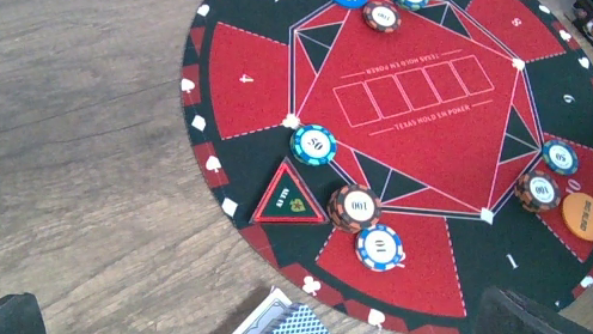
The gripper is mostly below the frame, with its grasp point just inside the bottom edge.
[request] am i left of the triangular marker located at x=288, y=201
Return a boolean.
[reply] true
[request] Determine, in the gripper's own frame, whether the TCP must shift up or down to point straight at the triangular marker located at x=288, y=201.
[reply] down
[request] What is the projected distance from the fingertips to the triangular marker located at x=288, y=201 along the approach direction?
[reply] around 282 millimetres
